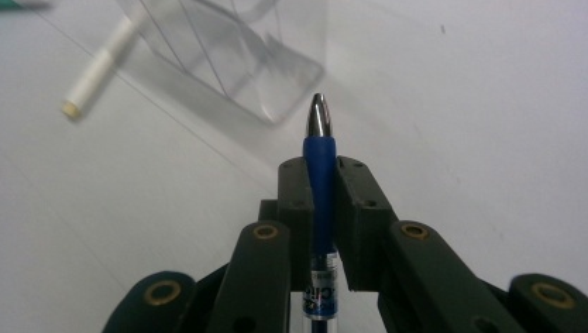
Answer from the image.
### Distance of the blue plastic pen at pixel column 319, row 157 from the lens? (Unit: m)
0.101

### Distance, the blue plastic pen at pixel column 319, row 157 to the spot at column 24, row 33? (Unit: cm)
30.1

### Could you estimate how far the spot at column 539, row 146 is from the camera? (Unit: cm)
18.1

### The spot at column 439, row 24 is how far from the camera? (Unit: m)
0.222

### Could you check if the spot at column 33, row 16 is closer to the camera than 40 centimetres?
yes

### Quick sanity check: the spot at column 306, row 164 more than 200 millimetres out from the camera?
no

